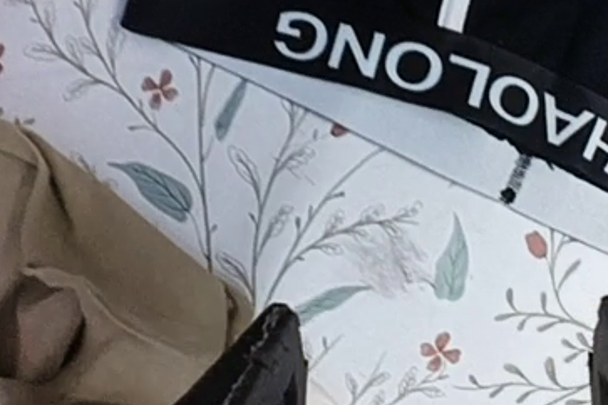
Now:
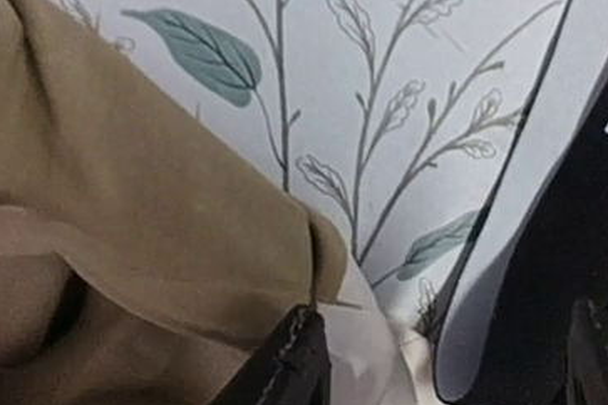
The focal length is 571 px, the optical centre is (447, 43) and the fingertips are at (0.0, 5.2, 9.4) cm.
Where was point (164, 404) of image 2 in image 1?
out of view
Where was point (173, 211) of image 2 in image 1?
[145, 285]
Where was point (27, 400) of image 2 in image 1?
[46, 403]
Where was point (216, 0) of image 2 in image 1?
[164, 157]
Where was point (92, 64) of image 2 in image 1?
[94, 196]
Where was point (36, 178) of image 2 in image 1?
[61, 257]
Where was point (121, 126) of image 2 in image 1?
[113, 232]
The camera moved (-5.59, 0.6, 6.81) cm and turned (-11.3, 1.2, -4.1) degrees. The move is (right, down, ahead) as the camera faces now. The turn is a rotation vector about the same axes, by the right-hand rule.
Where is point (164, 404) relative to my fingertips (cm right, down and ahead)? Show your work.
In image 1: out of view, so can't triangulate
Estimated depth ≈ 9.7 cm
Right of the camera ≈ -6.2 cm
Down from the camera ≈ 7.9 cm
From the fingertips = (right, down, depth) - fingertips = (-6.2, 7.9, 9.7) - (0.0, 5.2, 9.4) = (-6.2, 2.7, 0.3) cm
Between the fingers? no
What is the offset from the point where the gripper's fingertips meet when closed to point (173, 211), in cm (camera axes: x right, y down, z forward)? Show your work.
In image 1: (145, 285)
Lens distortion: too large to triangulate
Estimated depth ≈ 9.8 cm
Right of the camera ≈ -5.3 cm
Down from the camera ≈ 3.2 cm
From the fingertips = (right, down, depth) - fingertips = (-5.3, 3.2, 9.8) - (0.0, 5.2, 9.4) = (-5.3, -2.0, 0.4) cm
Between the fingers? no
